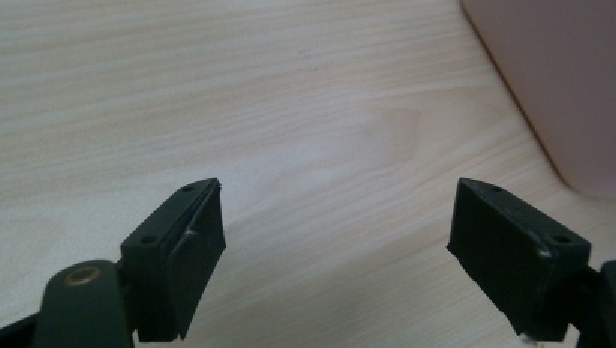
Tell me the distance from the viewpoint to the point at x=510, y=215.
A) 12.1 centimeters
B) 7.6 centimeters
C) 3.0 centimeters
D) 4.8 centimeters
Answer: B)
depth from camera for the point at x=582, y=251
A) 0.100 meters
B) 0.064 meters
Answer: B)
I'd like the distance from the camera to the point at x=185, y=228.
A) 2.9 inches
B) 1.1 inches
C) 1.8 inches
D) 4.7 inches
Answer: A)
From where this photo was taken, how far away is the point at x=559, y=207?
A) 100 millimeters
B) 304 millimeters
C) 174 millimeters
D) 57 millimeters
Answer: C)
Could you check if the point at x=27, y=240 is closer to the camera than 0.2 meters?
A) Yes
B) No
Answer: A)
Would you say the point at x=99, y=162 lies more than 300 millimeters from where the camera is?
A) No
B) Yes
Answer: A)
